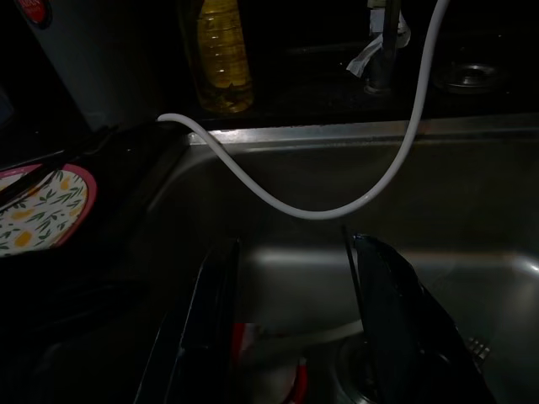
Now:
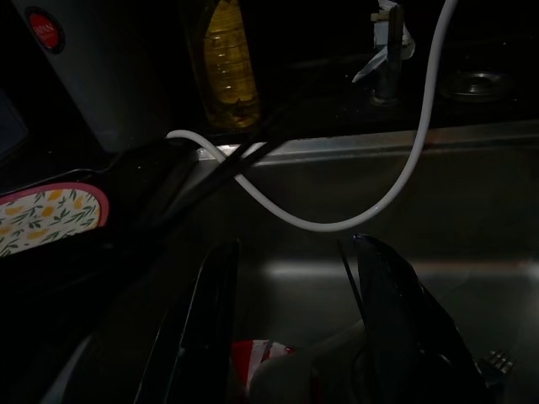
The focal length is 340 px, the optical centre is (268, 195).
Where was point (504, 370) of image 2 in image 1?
[482, 356]
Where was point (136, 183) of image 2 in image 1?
[125, 166]
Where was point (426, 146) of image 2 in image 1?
[418, 136]
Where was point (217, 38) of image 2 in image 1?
[211, 19]
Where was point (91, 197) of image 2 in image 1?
[78, 178]
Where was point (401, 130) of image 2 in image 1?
[393, 120]
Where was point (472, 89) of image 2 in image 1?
[466, 81]
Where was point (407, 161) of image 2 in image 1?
[398, 150]
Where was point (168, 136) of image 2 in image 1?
[158, 119]
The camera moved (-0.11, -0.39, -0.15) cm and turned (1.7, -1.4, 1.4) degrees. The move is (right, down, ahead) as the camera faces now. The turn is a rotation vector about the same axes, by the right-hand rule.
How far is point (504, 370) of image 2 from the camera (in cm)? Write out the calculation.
Match in image 1: (482, 356)
Lens distortion: small
Without the rotation = (482, 356) rotated by (-1.7, 1.4, -1.4) degrees = (501, 366)
Parallax in y = 366 − 370 = -4 px, too small to triangulate
Depth ≈ 36.2 cm
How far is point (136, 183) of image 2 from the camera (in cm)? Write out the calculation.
Match in image 1: (125, 166)
Lens distortion: small
Without the rotation = (125, 166) rotated by (-1.7, 1.4, -1.4) degrees = (134, 180)
Parallax in y = 180 − 183 = -3 px, too small to triangulate
Depth ≈ 38.4 cm
